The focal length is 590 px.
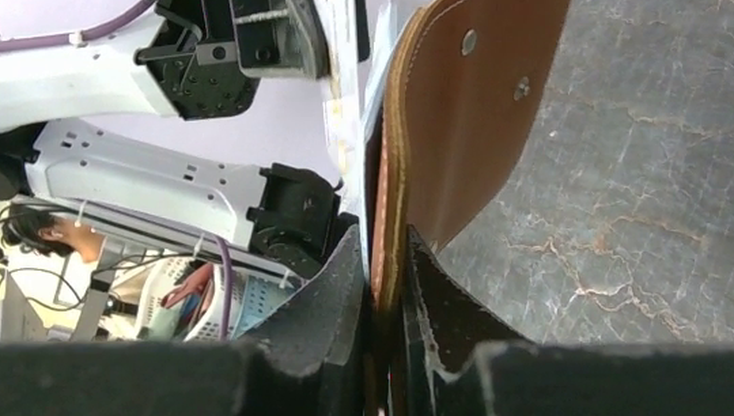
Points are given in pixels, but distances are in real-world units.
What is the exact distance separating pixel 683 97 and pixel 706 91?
0.014 m

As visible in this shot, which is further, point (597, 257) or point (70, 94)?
point (70, 94)

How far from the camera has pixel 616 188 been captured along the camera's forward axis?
0.312 m

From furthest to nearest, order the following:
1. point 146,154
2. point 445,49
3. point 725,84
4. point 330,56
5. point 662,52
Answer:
point 146,154 → point 662,52 → point 725,84 → point 330,56 → point 445,49

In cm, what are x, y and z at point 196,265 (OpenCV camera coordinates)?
(-30.4, 10.2, 107.1)

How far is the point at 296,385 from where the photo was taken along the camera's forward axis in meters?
0.047

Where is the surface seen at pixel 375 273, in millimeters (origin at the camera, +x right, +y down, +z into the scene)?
(2, 12, 110)

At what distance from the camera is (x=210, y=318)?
0.872 meters

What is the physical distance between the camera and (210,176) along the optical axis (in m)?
0.530

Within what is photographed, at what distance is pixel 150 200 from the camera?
524 mm

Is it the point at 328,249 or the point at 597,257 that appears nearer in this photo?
the point at 597,257

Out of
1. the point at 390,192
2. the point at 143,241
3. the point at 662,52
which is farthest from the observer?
the point at 143,241

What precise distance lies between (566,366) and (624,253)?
0.284 m

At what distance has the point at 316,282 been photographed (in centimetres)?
10.4

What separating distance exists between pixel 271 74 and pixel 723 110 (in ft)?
0.666

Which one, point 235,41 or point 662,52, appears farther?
point 662,52

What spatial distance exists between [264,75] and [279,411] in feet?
0.693

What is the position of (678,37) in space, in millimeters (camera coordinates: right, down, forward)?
(167, -91, 301)

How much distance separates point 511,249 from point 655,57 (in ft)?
0.499

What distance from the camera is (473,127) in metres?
0.165

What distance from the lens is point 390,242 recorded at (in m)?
0.111

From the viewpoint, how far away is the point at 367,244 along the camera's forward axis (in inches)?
4.64

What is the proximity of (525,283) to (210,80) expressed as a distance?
0.237 m
